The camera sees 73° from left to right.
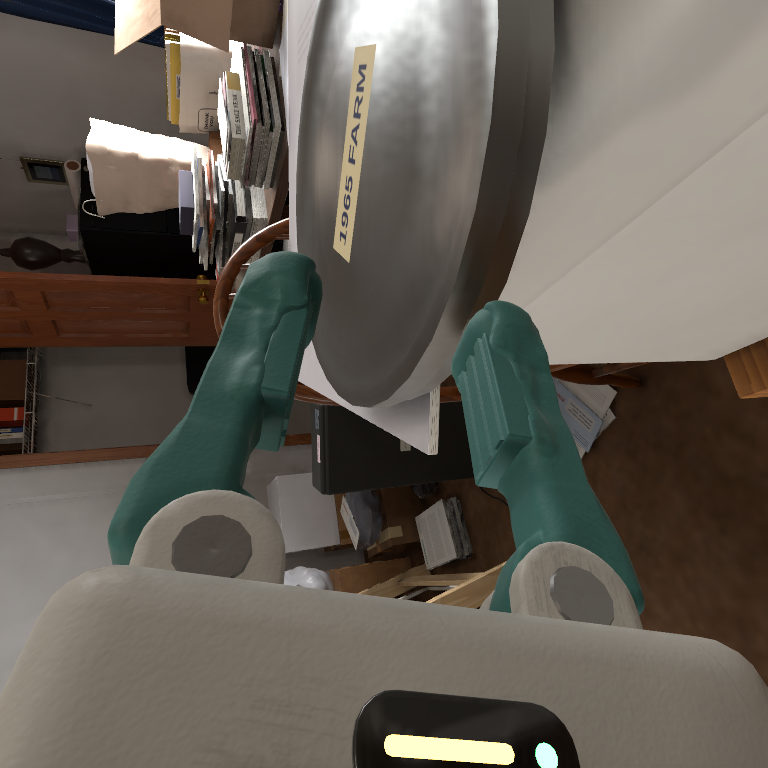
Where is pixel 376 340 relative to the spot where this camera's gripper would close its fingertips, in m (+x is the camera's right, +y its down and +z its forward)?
(-0.004, 0.000, 0.054)

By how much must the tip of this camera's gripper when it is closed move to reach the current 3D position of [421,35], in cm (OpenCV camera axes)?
(0.8, -7.8, 1.7)

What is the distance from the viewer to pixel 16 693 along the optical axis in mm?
38

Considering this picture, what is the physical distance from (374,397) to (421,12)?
0.364ft

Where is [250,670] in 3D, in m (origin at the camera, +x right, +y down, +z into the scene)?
(-0.011, 0.023, 0.042)

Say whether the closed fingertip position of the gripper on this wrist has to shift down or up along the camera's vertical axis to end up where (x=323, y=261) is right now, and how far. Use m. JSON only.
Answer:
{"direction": "up", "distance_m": 0.040}

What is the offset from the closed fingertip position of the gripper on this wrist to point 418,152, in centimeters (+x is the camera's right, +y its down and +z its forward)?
(0.8, -4.9, 2.0)

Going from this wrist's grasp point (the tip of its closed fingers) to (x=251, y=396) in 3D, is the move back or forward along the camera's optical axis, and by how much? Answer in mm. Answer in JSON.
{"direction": "back", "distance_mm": 38}

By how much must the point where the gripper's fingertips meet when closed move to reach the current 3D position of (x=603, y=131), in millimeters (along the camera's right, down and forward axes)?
(55, -50, 10)

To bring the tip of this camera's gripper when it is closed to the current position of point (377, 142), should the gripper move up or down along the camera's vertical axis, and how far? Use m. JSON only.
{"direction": "up", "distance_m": 0.062}

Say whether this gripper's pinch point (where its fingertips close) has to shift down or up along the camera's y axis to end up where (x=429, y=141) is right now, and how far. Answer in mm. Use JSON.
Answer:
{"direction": "up", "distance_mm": 49}

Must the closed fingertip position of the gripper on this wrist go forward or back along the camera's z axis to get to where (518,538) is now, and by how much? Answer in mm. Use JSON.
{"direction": "back", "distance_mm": 31}

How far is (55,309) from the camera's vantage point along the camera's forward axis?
2.58m

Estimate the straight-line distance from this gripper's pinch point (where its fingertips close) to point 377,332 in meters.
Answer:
0.05

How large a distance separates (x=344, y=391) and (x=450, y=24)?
0.409 feet

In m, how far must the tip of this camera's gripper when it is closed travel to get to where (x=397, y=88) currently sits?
0.08

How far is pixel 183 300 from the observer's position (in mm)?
2714

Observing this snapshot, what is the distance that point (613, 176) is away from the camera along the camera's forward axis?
151 mm

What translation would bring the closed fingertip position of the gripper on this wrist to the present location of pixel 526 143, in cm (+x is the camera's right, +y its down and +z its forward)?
(3.0, -3.9, -0.7)

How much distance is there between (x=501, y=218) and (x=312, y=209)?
148 mm
